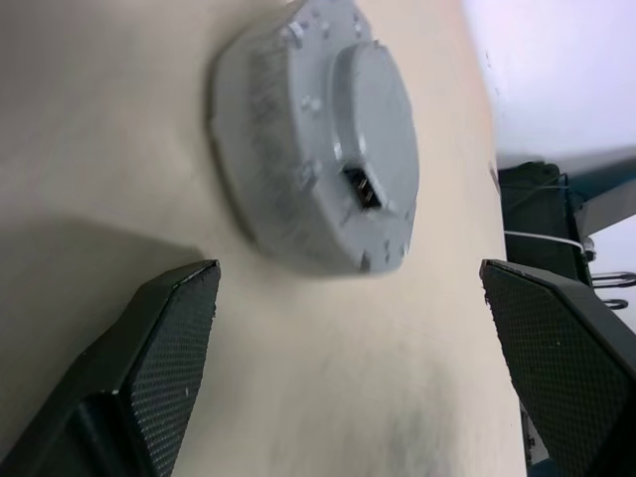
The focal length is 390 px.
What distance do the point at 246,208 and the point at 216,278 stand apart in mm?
22

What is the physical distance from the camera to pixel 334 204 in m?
0.095

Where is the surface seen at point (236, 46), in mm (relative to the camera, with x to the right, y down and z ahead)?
(-21, -49, 98)

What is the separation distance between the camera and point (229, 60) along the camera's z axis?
0.319 ft

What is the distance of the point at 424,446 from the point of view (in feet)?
0.697

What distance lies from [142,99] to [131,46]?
0.46 inches

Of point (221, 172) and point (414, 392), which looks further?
point (414, 392)

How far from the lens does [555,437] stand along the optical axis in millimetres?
72

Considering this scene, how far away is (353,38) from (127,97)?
68 mm

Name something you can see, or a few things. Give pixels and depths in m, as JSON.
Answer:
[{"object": "lid", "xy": [347, 149], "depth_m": 0.096}]

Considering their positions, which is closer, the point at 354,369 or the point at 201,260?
the point at 201,260

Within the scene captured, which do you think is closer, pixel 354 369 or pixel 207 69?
pixel 207 69

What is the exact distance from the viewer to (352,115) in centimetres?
9.4

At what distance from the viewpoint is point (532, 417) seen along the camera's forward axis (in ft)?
0.262

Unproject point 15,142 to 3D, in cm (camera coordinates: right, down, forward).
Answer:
(-5.2, -1.7, 6.7)

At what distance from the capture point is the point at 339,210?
0.096 metres

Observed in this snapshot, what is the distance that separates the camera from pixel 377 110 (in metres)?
0.105

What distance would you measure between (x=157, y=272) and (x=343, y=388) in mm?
90
